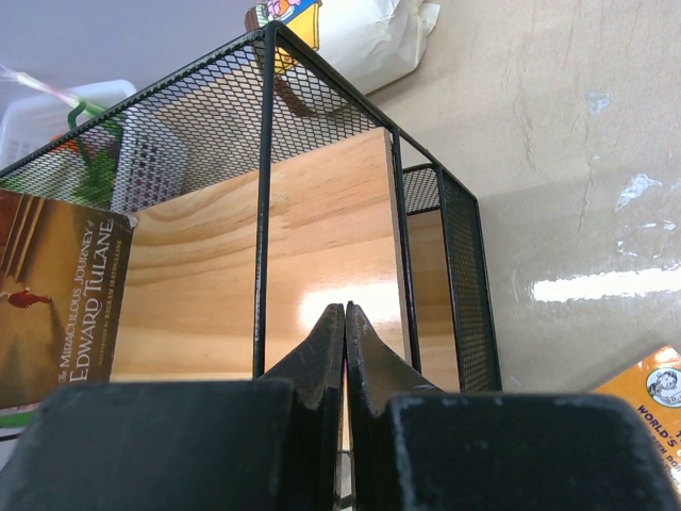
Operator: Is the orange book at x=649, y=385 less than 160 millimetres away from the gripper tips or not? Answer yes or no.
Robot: no
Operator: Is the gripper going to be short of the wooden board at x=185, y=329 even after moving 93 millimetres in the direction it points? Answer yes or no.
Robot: no
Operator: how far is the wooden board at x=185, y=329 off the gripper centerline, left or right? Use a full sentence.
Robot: Measured sideways from the fingers, the position of the wooden board at x=185, y=329 is 100 millimetres left.
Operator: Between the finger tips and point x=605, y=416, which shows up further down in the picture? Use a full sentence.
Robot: Point x=605, y=416 is further down in the picture.
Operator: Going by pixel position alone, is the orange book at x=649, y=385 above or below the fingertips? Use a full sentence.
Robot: In the picture, the orange book at x=649, y=385 is below the fingertips.
